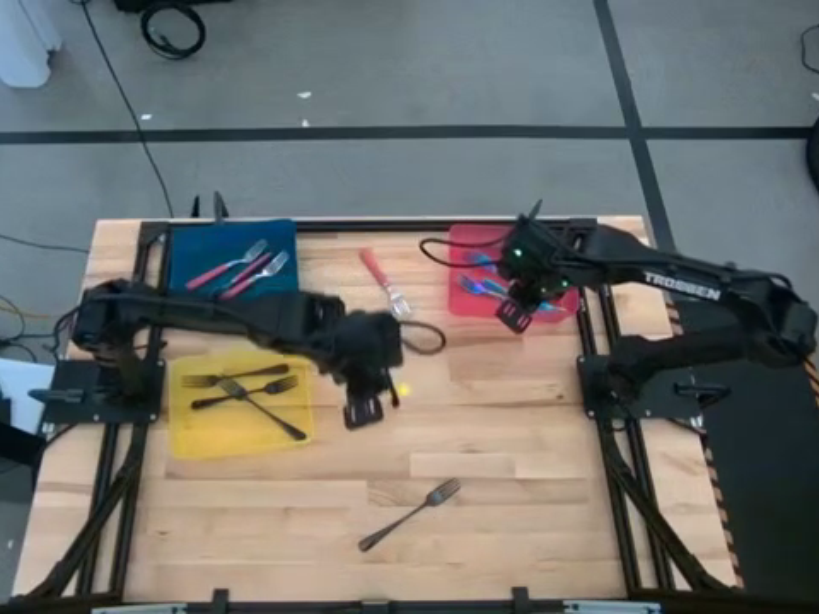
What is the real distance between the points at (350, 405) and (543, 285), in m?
0.360
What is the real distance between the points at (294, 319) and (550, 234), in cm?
40.0
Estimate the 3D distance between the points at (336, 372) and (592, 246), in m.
0.390
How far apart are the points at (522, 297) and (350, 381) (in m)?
0.342
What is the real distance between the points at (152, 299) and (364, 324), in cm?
25.3
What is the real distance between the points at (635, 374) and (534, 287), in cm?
22.5
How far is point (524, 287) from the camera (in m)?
0.915
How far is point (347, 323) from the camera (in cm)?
67.1
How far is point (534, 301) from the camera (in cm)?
91.4
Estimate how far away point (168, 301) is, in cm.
64.7
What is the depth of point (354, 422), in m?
0.749
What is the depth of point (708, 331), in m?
0.792
